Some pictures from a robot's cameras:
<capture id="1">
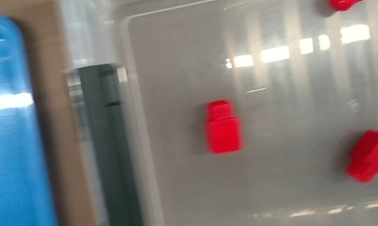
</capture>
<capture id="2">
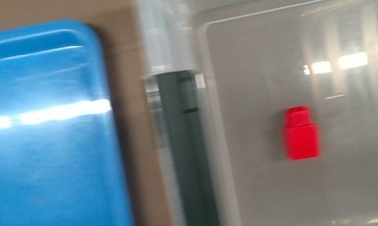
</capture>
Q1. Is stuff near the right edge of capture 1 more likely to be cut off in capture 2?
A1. yes

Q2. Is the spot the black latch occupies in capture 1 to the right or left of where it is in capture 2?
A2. left

